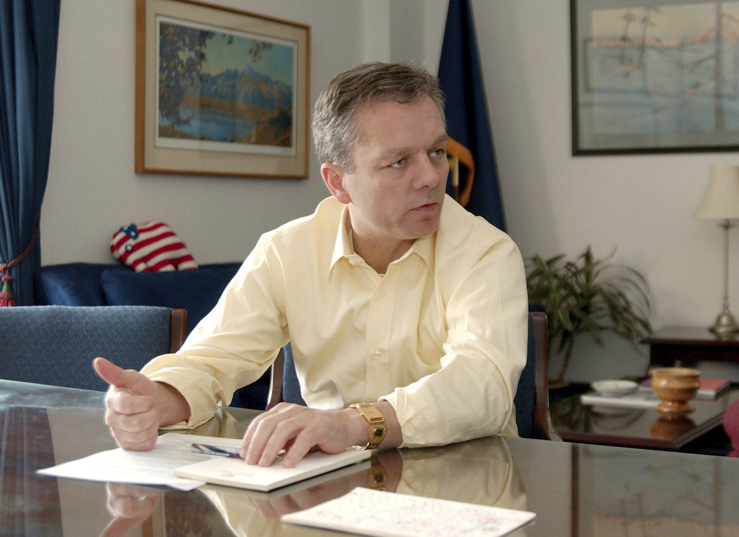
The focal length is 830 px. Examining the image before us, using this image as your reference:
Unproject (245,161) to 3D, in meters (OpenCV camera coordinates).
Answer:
(-0.60, -0.52, 4.02)

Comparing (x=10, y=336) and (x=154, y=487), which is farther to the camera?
(x=10, y=336)

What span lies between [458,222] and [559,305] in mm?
2816

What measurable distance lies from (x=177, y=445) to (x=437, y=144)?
0.69 meters

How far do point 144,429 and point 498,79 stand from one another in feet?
13.4

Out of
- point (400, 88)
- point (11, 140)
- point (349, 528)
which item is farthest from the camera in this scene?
point (11, 140)

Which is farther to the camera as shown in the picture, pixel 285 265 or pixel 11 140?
pixel 11 140

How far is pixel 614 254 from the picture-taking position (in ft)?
14.8

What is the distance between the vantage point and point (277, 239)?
5.34ft

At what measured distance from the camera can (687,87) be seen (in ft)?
14.3

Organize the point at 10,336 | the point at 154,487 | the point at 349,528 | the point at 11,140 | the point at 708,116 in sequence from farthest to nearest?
1. the point at 708,116
2. the point at 11,140
3. the point at 10,336
4. the point at 154,487
5. the point at 349,528

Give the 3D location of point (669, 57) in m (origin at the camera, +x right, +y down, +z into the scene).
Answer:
(1.58, -1.11, 4.37)

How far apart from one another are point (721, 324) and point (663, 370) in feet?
5.25

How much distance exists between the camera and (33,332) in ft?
6.31

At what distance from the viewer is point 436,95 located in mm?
1515

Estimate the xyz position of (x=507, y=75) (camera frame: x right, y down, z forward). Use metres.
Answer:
(0.79, -1.11, 4.78)

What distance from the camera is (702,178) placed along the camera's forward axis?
14.2 ft

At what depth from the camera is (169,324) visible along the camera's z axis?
1.83 meters

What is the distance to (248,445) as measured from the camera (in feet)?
3.27

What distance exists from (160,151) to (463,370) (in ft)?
8.86

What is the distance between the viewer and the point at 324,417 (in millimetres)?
1036

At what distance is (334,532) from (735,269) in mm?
3991

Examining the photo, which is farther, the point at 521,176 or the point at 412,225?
the point at 521,176
